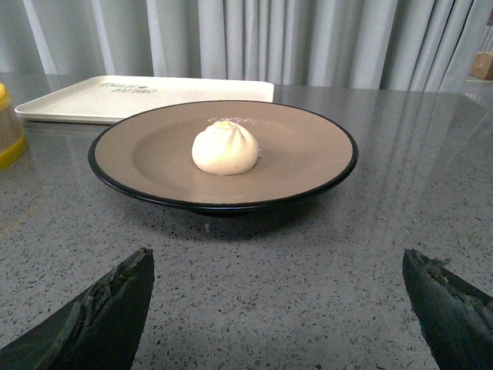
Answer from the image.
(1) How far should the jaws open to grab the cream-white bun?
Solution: Roughly 57 mm.
